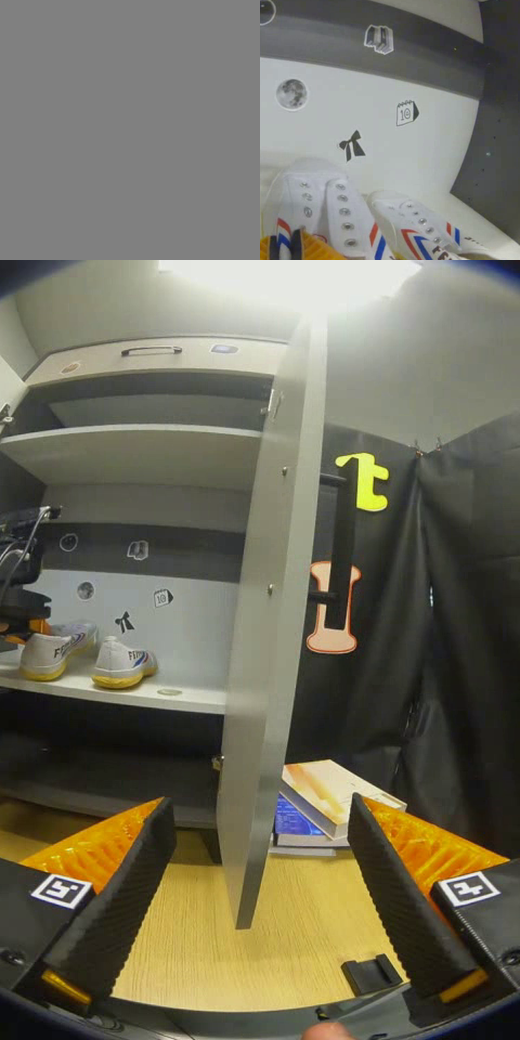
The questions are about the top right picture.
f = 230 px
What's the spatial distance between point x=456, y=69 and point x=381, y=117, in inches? Roughly 7.0 in.
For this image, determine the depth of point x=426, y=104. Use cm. 37.0 cm, roughly.
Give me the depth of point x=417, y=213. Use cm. Depth: 27.2 cm.
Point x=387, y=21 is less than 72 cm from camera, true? Yes.
